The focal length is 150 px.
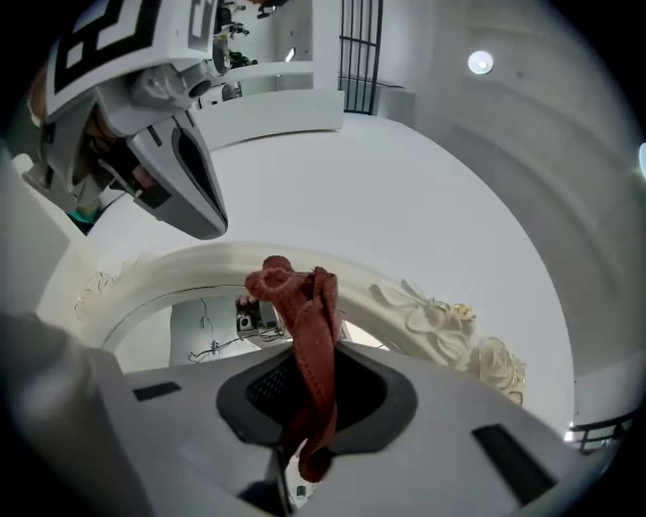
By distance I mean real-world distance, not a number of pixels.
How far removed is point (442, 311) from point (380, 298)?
0.060 metres

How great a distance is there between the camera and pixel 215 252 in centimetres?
17.1

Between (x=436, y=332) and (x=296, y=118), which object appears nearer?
(x=436, y=332)

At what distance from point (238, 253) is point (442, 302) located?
0.224m

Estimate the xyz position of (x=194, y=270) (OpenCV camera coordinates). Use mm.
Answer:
(-158, 12, 155)

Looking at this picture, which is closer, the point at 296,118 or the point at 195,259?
the point at 195,259

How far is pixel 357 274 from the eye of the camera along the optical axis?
0.151 meters

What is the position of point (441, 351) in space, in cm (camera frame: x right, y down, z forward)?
(10.4, 8.0, 10.1)

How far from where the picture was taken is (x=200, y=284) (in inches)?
6.35

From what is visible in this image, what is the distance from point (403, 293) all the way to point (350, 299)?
0.051 m

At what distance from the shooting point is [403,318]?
4.83 inches

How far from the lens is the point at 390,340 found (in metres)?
0.127

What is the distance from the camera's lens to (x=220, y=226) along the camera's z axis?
4.20 inches

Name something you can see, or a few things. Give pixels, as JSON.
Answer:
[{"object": "glass", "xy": [198, 324]}, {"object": "cloth", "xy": [306, 344]}]

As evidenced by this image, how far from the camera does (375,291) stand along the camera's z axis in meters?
0.138

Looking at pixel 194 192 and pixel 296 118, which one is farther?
pixel 296 118

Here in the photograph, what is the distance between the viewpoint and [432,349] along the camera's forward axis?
105 millimetres

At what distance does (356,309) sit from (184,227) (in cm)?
15.6
